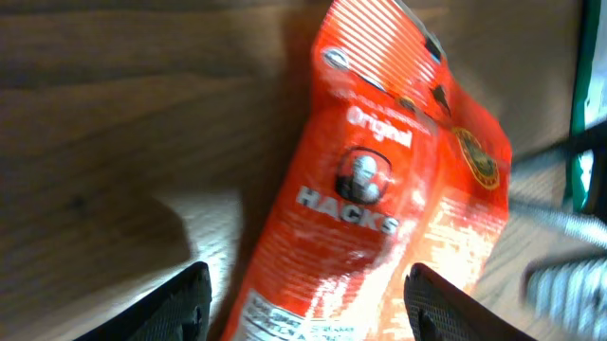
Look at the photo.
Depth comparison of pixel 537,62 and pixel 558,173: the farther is pixel 558,173.
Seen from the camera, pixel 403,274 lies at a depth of 11.0 cm.
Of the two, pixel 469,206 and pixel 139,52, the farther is pixel 469,206.
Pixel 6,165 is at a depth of 7.8 cm.
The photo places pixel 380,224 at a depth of 9.8 cm.
